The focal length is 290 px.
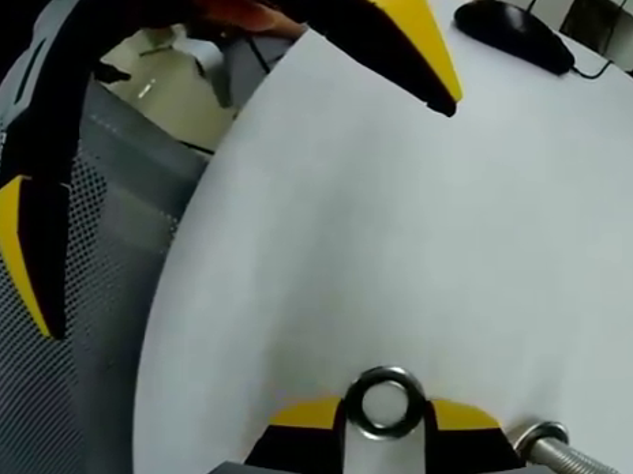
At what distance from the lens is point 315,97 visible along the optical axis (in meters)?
0.17

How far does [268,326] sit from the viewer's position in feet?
0.44

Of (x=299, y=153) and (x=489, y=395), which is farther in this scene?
(x=299, y=153)

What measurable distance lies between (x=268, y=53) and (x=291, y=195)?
0.57 meters

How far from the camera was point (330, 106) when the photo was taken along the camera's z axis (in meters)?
0.17

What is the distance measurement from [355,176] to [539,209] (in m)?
0.10

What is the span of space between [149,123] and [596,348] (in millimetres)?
283

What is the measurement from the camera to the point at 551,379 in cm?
9.3

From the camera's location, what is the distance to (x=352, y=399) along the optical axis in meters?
0.11

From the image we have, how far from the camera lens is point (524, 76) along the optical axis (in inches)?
6.02

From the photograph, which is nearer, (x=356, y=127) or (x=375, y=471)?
(x=375, y=471)

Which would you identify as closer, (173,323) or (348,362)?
(348,362)

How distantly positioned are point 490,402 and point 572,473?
0.185 feet

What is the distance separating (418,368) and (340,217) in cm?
8.0

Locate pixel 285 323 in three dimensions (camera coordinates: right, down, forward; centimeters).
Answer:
(-1.5, 4.0, 13.2)

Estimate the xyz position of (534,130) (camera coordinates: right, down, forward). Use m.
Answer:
(0.131, -0.075, 0.137)

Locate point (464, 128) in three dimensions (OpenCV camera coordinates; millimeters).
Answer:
(82, -67, 146)

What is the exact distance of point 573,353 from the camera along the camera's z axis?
93 mm

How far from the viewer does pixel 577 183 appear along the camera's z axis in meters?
0.12

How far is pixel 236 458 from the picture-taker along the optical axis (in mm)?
115

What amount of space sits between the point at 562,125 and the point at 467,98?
7.2cm
